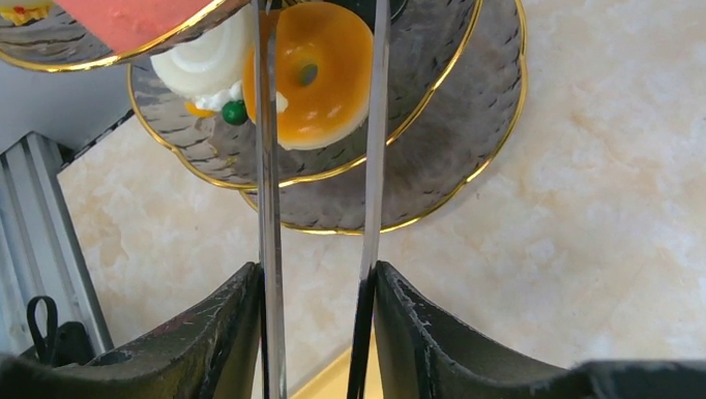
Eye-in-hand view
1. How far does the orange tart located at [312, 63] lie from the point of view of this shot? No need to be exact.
8 inches
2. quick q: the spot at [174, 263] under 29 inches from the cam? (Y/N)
Y
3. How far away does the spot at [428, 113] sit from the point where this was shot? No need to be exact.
13 inches
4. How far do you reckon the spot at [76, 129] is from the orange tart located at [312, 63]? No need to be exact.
15 inches
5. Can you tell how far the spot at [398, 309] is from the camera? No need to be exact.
4 inches
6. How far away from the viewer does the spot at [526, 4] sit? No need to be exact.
13 inches
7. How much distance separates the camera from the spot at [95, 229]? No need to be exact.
15 inches
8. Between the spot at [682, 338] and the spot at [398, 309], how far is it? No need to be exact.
10 inches
